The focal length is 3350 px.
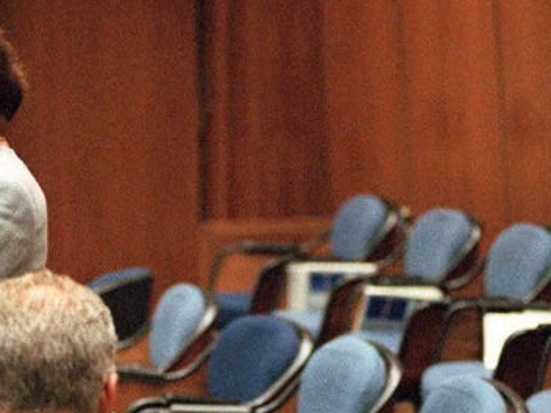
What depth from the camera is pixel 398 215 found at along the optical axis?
15122 millimetres

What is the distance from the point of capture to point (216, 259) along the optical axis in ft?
52.1

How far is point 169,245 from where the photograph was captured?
1840cm

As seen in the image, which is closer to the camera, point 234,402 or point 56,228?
point 234,402

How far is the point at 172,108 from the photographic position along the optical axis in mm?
18263

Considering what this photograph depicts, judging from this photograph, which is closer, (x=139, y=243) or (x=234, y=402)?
(x=234, y=402)

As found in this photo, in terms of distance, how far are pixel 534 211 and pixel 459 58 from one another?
131 centimetres

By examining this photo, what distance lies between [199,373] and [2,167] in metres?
6.54

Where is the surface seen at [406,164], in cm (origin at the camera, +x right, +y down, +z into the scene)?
(62, -20, 1596)

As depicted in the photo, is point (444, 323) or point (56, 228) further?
point (56, 228)

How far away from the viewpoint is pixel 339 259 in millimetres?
14844

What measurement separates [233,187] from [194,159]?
850 mm

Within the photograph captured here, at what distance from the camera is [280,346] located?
982 cm

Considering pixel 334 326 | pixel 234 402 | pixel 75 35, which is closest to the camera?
pixel 234 402

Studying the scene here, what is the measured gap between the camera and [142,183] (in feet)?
59.9

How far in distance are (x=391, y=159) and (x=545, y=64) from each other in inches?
102

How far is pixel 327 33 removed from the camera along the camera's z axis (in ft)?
56.0

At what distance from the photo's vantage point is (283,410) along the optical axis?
962 cm

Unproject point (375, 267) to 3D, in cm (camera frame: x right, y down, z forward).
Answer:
(42, 26, 1425)

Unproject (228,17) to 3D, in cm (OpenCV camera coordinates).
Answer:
(-24, -98, 1740)

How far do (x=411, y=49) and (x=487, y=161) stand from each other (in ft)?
4.18

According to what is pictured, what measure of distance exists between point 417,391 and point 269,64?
574 cm

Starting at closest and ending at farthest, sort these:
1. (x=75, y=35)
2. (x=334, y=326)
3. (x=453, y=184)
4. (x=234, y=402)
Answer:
(x=234, y=402) → (x=334, y=326) → (x=453, y=184) → (x=75, y=35)
